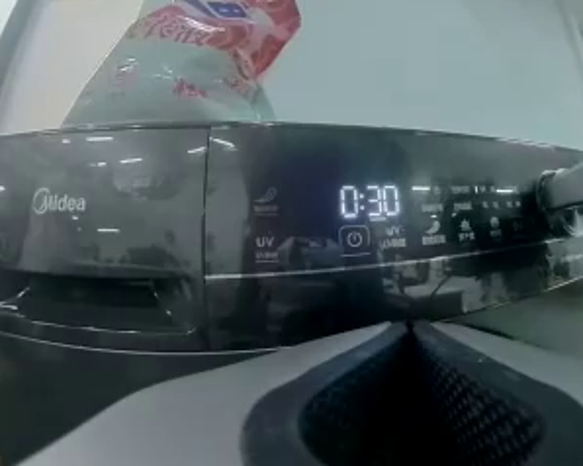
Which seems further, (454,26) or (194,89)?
(454,26)

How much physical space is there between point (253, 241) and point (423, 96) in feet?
3.817

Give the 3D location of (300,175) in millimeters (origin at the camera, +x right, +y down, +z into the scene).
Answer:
(5, -36, 188)

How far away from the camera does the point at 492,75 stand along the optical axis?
1065 millimetres

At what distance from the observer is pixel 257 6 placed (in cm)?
28.8

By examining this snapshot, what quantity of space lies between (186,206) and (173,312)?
0.060 metres

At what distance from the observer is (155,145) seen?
0.187 metres

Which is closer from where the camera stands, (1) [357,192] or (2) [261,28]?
(1) [357,192]

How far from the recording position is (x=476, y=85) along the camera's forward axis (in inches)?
41.69

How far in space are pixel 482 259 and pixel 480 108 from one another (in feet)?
4.106

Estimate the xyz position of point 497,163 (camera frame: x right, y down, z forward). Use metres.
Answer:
(0.165, -0.055, 0.196)

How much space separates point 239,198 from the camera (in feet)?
0.609

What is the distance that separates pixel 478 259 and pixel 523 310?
6.3 centimetres

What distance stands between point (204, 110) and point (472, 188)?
0.210m

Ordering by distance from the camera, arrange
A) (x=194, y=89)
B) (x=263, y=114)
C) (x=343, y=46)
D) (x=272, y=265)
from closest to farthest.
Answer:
(x=272, y=265)
(x=194, y=89)
(x=263, y=114)
(x=343, y=46)

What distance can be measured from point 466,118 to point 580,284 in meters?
1.129

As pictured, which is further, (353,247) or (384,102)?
(384,102)

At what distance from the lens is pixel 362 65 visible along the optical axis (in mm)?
1039

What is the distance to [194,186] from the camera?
18.5cm

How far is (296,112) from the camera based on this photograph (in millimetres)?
1030

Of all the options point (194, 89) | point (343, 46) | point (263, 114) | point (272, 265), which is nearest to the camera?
point (272, 265)

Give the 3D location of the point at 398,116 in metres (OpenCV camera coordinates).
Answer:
(0.394, -0.455, 1.041)

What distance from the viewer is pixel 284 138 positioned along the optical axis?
0.191m
